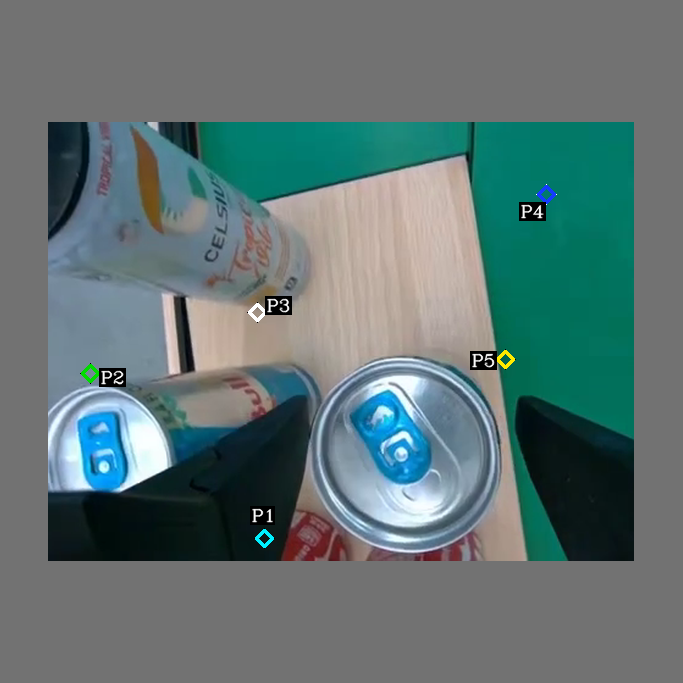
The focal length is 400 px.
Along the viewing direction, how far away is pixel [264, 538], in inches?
3.0 inches.
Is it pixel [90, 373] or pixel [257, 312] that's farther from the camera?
Pixel [90, 373].
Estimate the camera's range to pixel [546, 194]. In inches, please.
9.7 inches.
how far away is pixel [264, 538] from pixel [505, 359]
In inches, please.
8.5 inches.
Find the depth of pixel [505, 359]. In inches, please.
9.9 inches.
